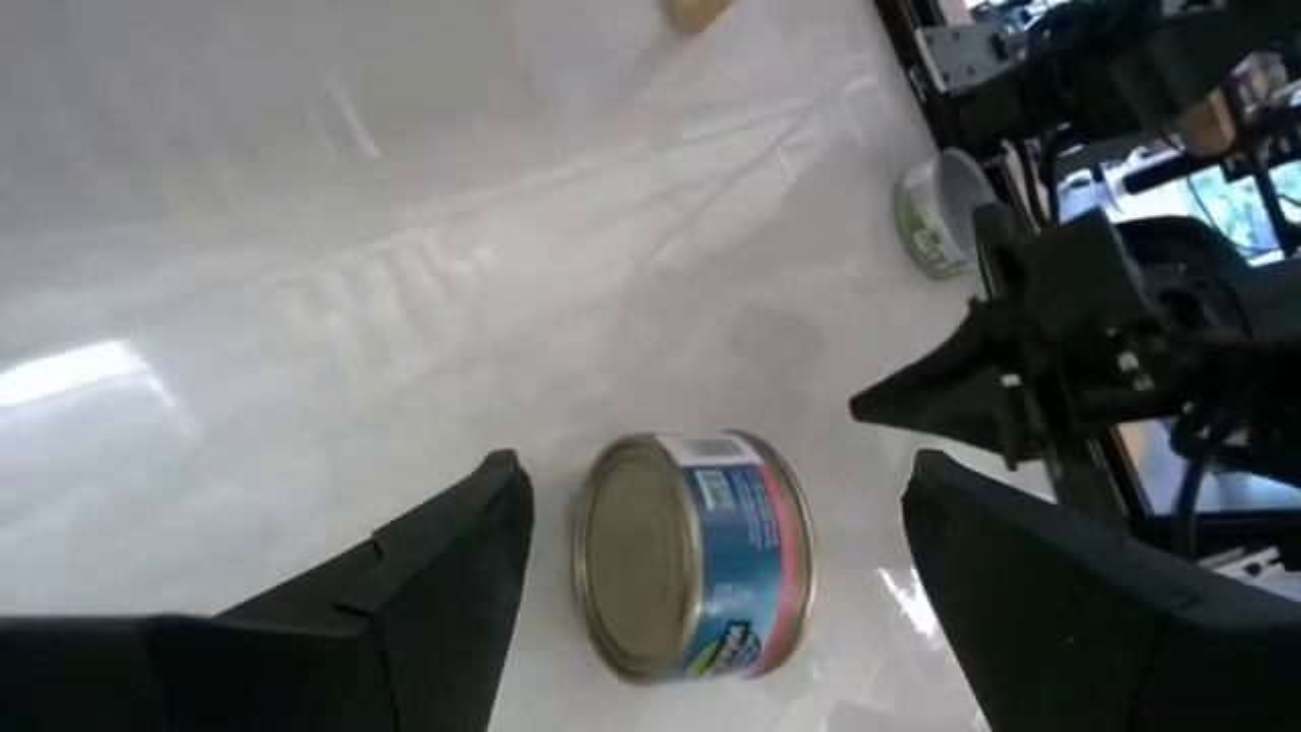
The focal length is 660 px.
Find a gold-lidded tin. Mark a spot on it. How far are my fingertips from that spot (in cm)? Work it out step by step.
Where the fingertips would meet: at (717, 487), depth: about 11.0 cm
Gold-lidded tin: at (694, 531), depth: about 18.7 cm
Ahead = object depth - fingertip depth = 18.7 - 11.0 = 7.7 cm
Right of the fingertips: about 0.1 cm
Down from the fingertips: about 2.6 cm
Straight-line distance = sqrt(ahead^2 + right^2 + down^2) = sqrt(7.7^2 + 0.1^2 + 2.6^2) = 8.1 cm
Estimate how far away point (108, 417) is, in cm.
17.8
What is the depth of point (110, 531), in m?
0.173
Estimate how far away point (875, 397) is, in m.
0.331
